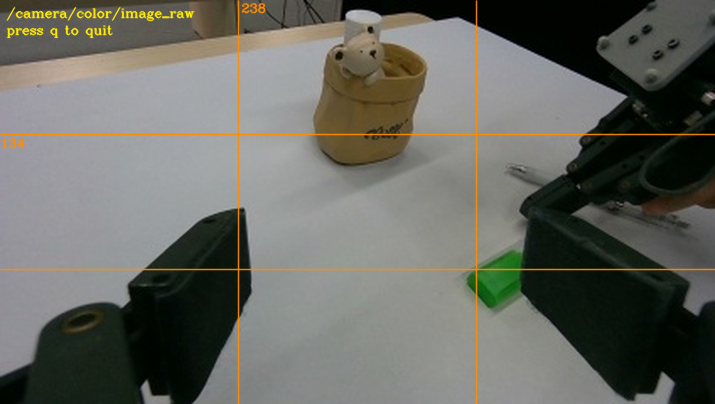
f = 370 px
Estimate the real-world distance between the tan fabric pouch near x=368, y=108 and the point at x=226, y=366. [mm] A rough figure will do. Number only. 189
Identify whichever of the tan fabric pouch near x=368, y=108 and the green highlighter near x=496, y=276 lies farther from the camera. tan fabric pouch
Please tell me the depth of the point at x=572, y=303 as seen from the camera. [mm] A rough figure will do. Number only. 80
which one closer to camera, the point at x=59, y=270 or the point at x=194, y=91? point at x=59, y=270
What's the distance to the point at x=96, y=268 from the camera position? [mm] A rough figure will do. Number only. 209
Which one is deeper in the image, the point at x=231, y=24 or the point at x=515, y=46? point at x=231, y=24
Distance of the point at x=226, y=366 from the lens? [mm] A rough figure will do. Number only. 181
